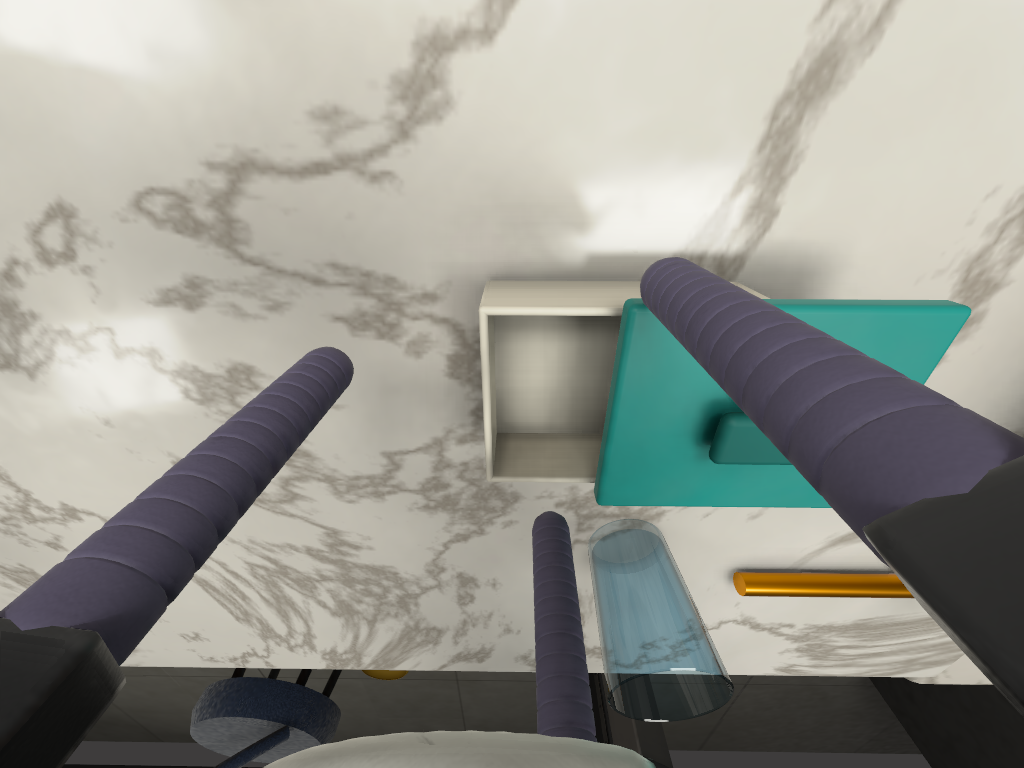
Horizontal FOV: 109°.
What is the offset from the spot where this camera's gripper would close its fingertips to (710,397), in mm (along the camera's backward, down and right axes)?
(-16, -1, 85)

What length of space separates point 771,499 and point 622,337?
12.5 centimetres

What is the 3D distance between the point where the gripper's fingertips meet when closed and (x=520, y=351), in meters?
0.07

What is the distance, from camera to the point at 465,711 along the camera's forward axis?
2715mm

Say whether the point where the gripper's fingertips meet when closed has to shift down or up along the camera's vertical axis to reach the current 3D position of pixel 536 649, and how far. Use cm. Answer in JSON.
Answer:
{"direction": "down", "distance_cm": 8.2}

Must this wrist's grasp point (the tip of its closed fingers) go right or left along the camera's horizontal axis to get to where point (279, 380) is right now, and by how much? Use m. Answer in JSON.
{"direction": "left", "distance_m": 0.067}

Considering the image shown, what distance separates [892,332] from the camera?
14.1 centimetres

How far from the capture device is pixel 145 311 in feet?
0.66

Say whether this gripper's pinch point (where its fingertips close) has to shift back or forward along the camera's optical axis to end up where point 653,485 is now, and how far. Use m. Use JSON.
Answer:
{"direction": "forward", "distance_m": 0.042}

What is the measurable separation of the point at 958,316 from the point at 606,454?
0.465 feet

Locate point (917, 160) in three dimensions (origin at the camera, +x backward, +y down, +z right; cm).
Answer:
(-16.1, -9.9, 17.9)

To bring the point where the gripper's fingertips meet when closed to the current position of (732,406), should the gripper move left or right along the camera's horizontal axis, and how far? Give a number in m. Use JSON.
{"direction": "right", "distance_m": 0.096}

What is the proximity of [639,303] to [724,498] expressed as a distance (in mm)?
119

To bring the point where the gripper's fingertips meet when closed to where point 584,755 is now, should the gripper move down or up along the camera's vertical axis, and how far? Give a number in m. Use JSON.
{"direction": "down", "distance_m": 0.026}

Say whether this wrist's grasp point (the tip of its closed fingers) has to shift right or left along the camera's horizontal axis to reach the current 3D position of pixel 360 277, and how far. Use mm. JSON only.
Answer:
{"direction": "left", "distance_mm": 79}

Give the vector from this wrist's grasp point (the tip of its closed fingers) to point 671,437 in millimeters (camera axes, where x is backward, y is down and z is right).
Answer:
(-27, 18, 73)

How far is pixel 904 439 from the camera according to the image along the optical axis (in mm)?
37

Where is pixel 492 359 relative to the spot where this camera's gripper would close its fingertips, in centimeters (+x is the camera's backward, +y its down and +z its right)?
(-4.4, -1.9, -1.0)

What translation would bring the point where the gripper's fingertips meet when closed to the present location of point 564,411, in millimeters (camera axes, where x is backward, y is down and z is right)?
(-83, 10, 32)

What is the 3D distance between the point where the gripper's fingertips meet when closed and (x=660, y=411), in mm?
68
